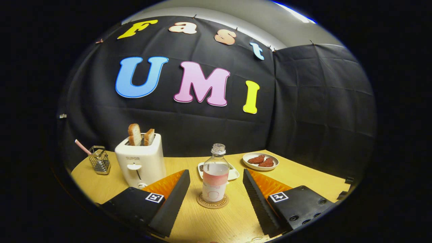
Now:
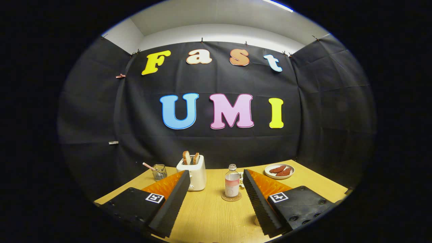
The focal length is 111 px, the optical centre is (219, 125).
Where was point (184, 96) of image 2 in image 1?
[150, 59]
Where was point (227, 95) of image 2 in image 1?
[202, 65]
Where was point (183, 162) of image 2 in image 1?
[128, 142]
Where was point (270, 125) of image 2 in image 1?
[244, 109]
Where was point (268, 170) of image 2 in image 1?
[247, 160]
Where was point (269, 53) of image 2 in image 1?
[255, 42]
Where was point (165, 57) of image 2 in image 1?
[149, 24]
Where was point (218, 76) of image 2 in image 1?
[197, 46]
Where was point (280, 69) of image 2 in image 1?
[263, 58]
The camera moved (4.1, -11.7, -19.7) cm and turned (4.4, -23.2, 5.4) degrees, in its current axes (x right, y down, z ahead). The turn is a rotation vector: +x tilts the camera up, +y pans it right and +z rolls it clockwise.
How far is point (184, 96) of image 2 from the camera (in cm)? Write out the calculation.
In image 1: (150, 59)
Lens distortion: too large to triangulate
Estimated depth: about 77.9 cm
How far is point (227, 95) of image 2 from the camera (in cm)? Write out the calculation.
In image 1: (202, 65)
Lens distortion: too large to triangulate
Estimated depth: about 82.9 cm
